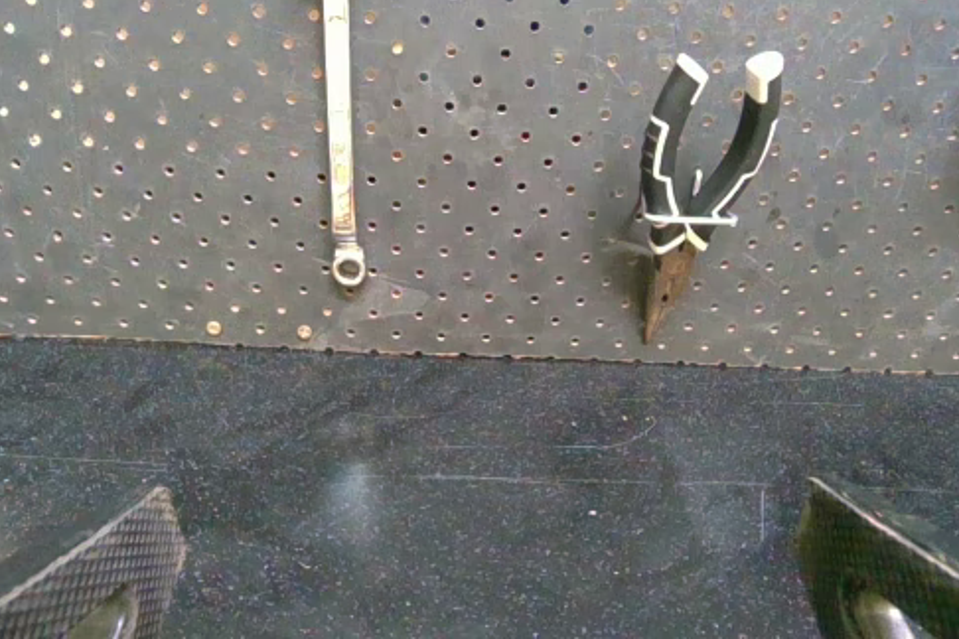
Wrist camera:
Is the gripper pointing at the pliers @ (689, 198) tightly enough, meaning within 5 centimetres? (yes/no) no
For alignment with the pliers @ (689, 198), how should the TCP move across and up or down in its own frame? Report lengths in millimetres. Move the gripper 98 millimetres right and 35 millimetres down.
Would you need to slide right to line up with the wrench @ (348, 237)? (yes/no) no
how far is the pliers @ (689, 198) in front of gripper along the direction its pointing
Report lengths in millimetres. I'd say 258 millimetres.
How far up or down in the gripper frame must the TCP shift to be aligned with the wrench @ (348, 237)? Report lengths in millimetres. For the arm to point straight at the wrench @ (348, 237), its up/down shift in the gripper's frame is 58 millimetres down.
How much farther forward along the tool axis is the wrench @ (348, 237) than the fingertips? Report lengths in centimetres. Approx. 24.9 centimetres.
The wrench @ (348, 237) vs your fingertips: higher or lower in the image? In the image, the wrench @ (348, 237) appears higher than the fingertips.
